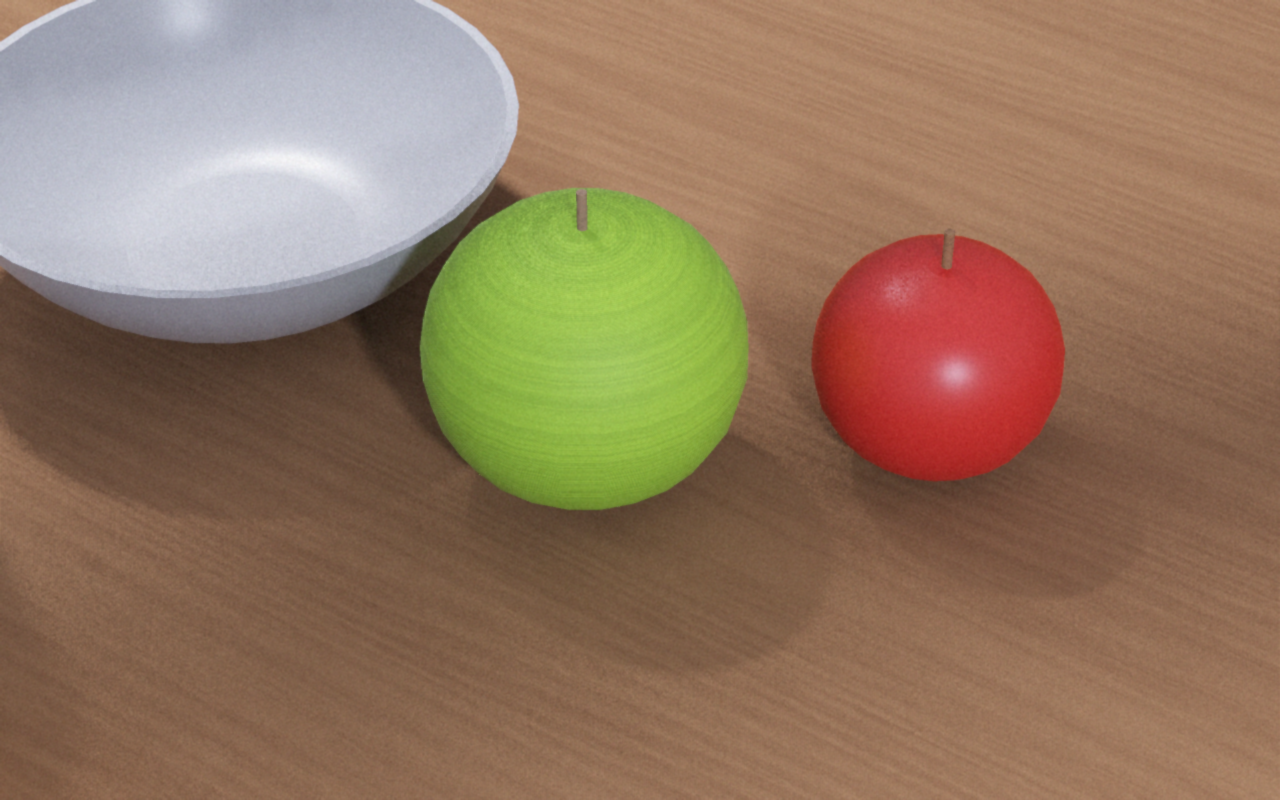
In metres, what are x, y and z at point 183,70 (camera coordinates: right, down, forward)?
(-0.132, -0.095, 0.714)

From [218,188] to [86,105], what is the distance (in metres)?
0.04

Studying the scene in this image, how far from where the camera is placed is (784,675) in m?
0.56

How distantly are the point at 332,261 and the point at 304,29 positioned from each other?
81 mm

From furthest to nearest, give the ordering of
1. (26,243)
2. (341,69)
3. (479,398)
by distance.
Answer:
1. (341,69)
2. (26,243)
3. (479,398)

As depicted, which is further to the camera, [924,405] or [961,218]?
[961,218]

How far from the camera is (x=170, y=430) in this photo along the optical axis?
24.76 inches

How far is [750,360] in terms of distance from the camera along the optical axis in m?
0.65

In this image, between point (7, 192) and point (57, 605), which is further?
point (7, 192)

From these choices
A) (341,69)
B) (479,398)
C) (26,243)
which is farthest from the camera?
(341,69)

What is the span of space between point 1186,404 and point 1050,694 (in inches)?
4.36

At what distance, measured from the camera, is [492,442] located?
0.57 m

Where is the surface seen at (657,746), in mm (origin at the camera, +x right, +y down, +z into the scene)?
(4, 77, 549)

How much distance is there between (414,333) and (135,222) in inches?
3.61

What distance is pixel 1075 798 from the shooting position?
1.762 ft

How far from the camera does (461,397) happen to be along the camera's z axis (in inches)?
22.49

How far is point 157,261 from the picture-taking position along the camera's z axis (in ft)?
2.22

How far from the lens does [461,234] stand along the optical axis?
69.1cm

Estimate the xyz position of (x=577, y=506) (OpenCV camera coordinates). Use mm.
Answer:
(-15, 25, 585)

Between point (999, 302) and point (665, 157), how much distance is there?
0.16m

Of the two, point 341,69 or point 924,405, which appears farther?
point 341,69

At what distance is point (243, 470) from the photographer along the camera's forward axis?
0.62m
